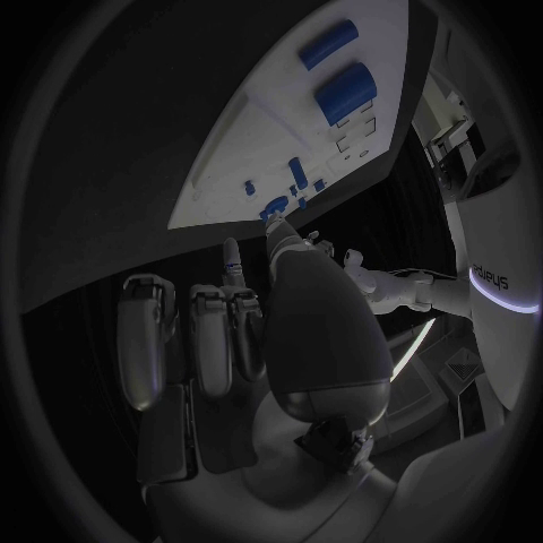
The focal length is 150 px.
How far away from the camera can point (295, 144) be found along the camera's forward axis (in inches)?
6.61

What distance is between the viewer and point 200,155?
13.8 cm

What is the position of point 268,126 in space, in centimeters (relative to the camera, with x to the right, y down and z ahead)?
(0.1, -11.6, 12.6)

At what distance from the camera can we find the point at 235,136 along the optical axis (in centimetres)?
12.2

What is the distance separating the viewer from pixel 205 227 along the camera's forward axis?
0.32 metres

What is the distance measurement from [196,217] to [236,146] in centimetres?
15.6

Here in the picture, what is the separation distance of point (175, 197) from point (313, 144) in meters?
0.22

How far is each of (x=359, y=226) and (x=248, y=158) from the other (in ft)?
4.26

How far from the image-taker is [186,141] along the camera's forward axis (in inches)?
4.74

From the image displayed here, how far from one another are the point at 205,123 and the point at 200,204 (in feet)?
0.40

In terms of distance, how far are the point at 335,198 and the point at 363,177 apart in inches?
5.87

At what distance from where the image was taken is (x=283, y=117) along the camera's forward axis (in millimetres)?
135

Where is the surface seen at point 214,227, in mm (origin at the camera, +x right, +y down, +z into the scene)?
(-128, -82, 345)

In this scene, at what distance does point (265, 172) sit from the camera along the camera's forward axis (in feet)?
0.67

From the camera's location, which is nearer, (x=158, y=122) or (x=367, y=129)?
(x=158, y=122)

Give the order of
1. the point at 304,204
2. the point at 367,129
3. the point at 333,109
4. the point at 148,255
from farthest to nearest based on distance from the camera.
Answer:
the point at 304,204 → the point at 148,255 → the point at 367,129 → the point at 333,109

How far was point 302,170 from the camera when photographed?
0.20 m

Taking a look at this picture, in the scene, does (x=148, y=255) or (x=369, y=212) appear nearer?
(x=148, y=255)

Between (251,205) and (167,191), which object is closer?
(167,191)

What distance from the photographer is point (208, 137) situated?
0.13m

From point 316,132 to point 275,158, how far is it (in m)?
0.07

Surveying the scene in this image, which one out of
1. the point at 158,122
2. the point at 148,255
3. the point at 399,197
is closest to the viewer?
the point at 158,122

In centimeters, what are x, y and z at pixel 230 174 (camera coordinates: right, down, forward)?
(-4.7, -9.6, 17.2)
